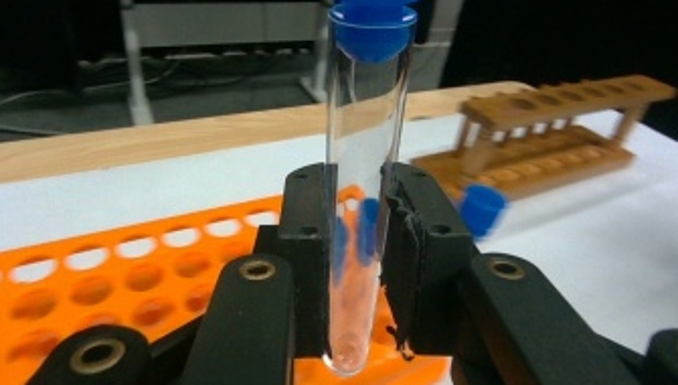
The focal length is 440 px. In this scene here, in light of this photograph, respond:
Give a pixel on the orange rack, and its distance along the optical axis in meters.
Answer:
(37, 298), 0.183 meters

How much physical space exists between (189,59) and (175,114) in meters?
0.56

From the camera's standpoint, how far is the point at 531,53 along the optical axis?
1.29 m

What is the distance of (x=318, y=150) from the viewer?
1.328ft

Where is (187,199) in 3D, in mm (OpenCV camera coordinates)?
(-114, 5, 323)

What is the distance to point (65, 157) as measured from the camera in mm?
373

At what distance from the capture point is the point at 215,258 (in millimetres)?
216

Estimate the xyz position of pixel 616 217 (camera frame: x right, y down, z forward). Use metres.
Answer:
(0.235, 0.021, 0.386)

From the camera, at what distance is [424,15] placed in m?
2.65

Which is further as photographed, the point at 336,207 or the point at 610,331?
the point at 610,331

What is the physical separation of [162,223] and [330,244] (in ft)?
0.56

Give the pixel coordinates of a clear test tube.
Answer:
(361, 195)

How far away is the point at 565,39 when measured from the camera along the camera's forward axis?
1.18 metres

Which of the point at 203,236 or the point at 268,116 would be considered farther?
the point at 268,116

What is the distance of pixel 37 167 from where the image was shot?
357 mm

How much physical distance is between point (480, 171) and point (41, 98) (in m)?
1.83

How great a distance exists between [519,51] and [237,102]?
1077mm

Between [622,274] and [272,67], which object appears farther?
[272,67]

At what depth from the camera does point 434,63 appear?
256.7 cm
